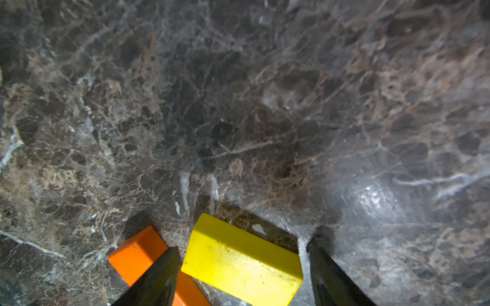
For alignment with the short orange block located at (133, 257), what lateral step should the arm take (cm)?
left 6.5
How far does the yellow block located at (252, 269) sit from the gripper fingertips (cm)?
0.9
